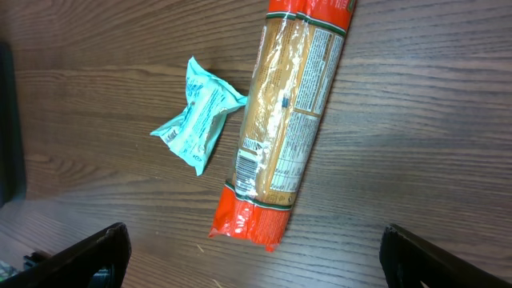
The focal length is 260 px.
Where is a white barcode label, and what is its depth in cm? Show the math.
Position in the image: (246, 159)
Edges: (246, 194), (247, 152)
Size in pixels = sqrt((247 - 246)^2 + (194 - 152)^2) = 42 px
True size: about 4.3 cm
Depth = focal length * true size / size in pixels = 260 * 4.3 / 42 = 26.6 cm
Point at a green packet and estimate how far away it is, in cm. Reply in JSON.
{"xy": [189, 133], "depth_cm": 30.9}
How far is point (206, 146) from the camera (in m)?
0.316
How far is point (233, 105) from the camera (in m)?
0.295
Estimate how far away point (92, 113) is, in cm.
43.1
